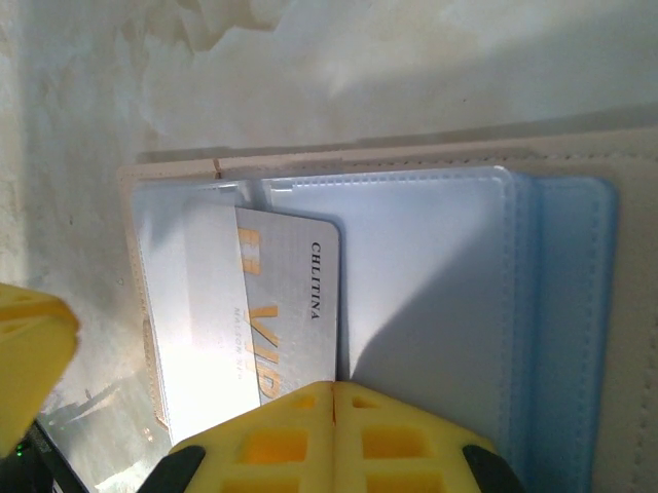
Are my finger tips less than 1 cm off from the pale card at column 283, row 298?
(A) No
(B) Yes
(A)
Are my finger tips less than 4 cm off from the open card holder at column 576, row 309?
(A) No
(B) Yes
(A)
